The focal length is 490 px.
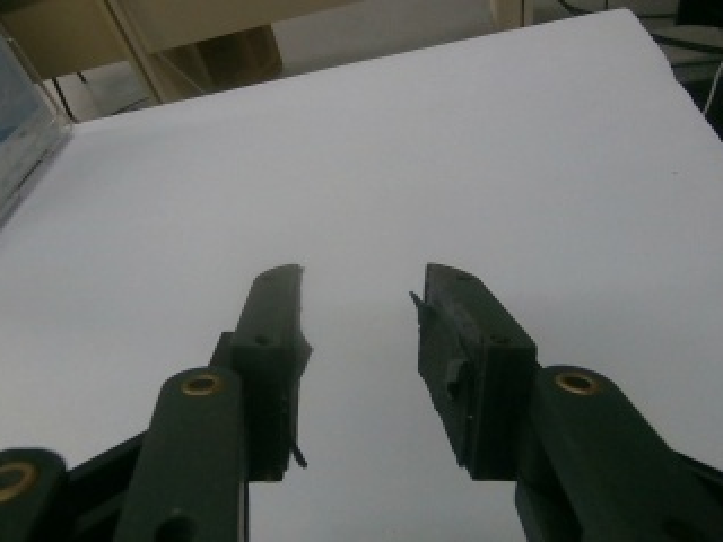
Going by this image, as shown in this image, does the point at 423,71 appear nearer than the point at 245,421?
No

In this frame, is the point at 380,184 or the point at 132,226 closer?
the point at 380,184

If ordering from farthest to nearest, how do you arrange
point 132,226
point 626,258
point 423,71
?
point 423,71 → point 132,226 → point 626,258

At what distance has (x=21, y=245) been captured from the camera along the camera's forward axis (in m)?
0.306

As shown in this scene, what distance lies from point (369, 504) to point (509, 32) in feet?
1.078

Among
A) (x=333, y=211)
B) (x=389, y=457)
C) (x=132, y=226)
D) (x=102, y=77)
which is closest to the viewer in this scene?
(x=389, y=457)

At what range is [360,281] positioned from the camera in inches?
8.91

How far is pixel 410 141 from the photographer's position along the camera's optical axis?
0.962 feet

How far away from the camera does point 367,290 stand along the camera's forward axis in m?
0.222

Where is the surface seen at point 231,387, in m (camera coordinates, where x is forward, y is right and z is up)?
(0.068, -0.019, -0.017)

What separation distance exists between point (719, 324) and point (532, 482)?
14.5cm

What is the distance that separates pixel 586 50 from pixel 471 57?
7.1 cm

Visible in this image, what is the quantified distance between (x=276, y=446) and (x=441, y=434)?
10.7 cm

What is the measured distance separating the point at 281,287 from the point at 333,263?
0.472 ft

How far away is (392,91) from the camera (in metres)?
0.337

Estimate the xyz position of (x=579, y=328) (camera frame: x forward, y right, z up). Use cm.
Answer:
(18.9, 8.0, -2.1)

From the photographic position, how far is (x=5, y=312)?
10.33 inches

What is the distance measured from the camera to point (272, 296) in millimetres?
91

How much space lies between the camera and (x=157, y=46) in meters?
1.531

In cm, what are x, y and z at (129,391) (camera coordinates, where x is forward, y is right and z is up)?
(20.8, -10.3, -5.4)

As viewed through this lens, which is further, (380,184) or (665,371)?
(380,184)

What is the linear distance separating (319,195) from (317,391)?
0.123 m

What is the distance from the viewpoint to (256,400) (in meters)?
0.075
